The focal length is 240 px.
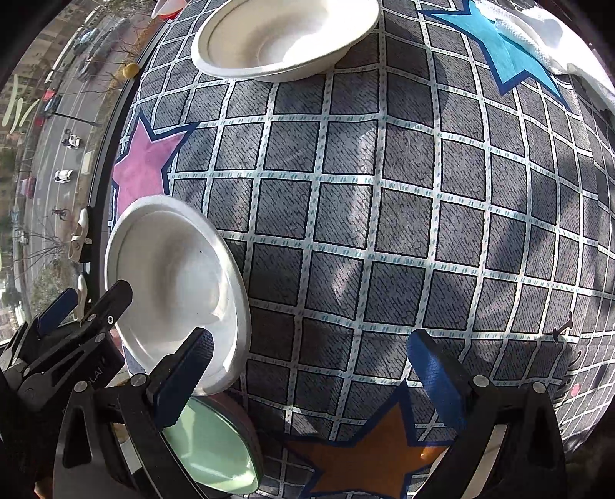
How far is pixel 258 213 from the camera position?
0.592ft

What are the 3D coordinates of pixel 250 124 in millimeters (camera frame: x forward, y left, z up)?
(173, 51, 116)

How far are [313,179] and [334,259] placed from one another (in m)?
0.061

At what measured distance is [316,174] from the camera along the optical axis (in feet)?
0.548

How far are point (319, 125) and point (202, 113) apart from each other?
0.400 ft

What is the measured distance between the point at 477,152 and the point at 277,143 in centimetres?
16.0

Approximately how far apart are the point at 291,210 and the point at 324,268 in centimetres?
4.9

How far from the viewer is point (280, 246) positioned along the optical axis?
0.590 ft

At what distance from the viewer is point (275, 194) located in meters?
0.176

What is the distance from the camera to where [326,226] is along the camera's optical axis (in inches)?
6.70

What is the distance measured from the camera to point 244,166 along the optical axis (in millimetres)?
178

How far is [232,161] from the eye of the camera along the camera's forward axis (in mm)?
180

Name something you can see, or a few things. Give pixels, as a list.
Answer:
- white cloth (538,34)
- orange star (368,461)
- checked tablecloth (384,191)

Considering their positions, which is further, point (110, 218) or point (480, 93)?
point (110, 218)

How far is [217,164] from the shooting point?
0.602 ft

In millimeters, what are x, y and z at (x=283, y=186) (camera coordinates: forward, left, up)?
(173, 21, 56)
